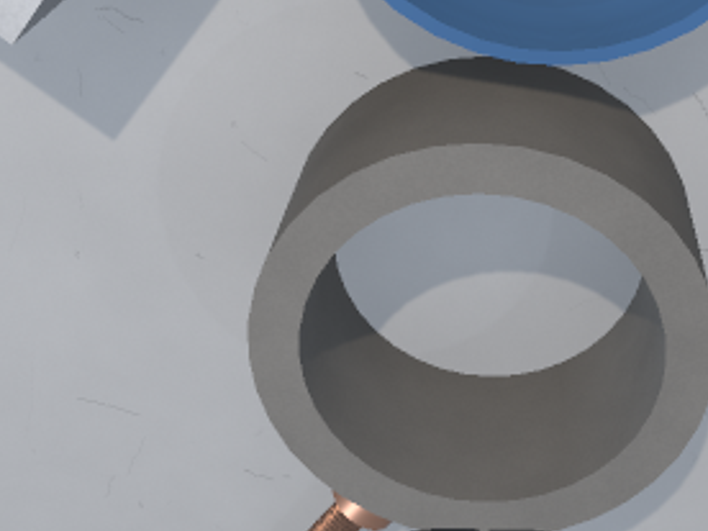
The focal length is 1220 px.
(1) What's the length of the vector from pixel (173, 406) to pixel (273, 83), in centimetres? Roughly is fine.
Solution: 10cm.
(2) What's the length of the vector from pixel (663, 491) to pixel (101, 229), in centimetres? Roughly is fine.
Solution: 16cm.
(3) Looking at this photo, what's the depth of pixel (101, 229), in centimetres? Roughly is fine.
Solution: 31cm.
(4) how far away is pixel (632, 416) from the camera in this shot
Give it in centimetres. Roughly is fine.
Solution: 26cm.
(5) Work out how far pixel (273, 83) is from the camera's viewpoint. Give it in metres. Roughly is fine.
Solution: 0.28m.
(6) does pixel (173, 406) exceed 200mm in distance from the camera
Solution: Yes.
